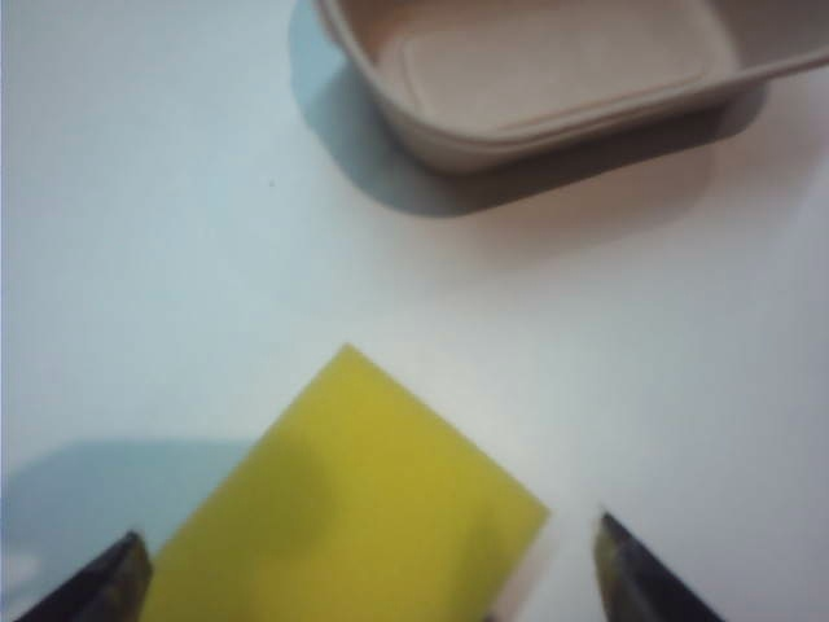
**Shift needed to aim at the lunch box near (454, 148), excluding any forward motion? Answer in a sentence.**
Aligning the claw with the lunch box near (454, 148) in the gripper's own frame takes 1.7 cm to the right and 3.8 cm up.

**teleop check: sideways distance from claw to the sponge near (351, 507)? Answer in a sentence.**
Lining my fingers up with the sponge near (351, 507) takes a sideways move of 0.9 cm to the left.

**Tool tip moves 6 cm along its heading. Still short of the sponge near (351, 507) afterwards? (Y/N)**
N

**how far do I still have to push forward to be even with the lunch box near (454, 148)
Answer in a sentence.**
The fingertips would come level with the lunch box near (454, 148) after a forward move of 11.1 cm.

